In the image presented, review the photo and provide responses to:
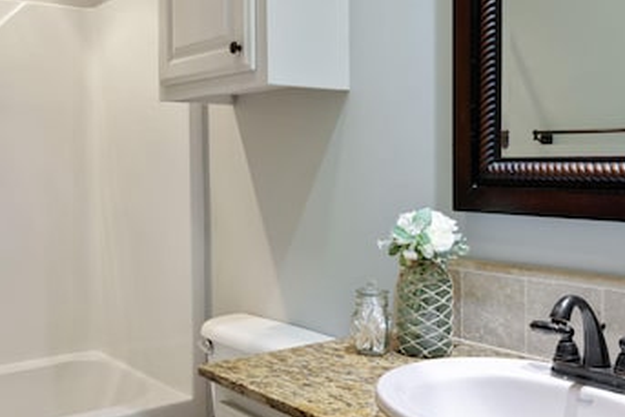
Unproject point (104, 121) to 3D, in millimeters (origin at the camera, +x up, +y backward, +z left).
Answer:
(376, -2870, 896)

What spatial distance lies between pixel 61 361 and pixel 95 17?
58.8 inches

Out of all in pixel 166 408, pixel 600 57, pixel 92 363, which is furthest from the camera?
pixel 92 363

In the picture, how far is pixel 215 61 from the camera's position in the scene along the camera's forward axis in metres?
1.72

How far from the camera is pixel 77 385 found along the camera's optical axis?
2.87m

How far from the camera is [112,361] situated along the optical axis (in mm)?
2845

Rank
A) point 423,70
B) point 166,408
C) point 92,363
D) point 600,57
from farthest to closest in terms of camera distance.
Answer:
point 92,363 > point 166,408 > point 423,70 > point 600,57

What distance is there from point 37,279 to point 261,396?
6.57 feet

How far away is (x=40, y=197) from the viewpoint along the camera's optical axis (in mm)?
2868

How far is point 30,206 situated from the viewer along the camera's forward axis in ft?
9.31

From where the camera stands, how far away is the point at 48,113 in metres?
2.87

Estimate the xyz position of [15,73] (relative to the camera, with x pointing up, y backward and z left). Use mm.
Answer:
(565, -2748, 1248)

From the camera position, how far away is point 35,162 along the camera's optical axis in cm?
285

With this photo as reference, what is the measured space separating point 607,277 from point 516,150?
29cm

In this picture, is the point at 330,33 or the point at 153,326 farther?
the point at 153,326

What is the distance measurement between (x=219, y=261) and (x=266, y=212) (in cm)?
35

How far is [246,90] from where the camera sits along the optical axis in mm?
1771

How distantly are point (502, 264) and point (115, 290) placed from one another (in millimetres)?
1841

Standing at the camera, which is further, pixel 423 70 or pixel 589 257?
pixel 423 70

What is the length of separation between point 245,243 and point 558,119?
42.8 inches

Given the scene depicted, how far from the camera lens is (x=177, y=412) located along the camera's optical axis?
235cm

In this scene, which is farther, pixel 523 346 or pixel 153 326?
pixel 153 326

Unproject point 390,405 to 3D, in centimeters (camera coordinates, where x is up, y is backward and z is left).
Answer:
(-30, -109, -12)
